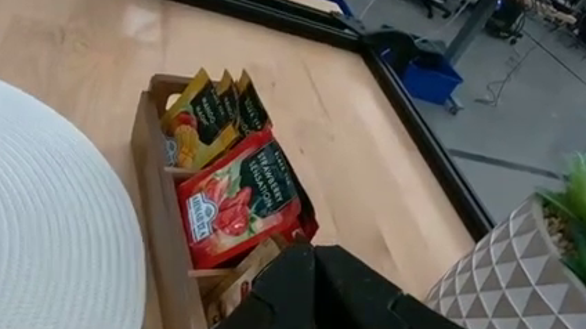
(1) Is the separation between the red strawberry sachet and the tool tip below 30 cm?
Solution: yes
